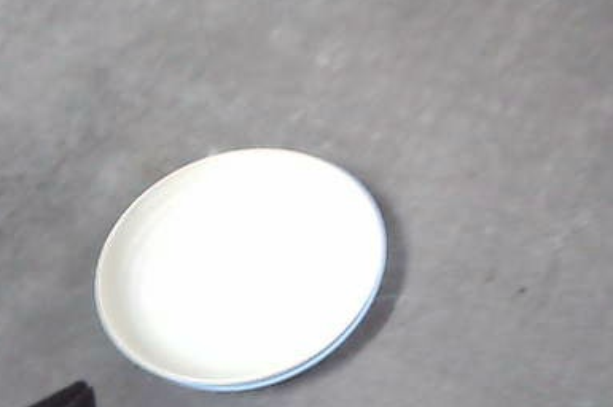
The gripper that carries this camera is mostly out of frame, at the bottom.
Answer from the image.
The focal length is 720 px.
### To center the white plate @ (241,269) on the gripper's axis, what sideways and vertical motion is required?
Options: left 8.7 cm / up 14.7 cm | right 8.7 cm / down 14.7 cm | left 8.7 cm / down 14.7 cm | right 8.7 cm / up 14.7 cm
left 8.7 cm / down 14.7 cm

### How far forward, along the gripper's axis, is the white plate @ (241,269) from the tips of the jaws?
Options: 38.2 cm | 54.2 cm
38.2 cm

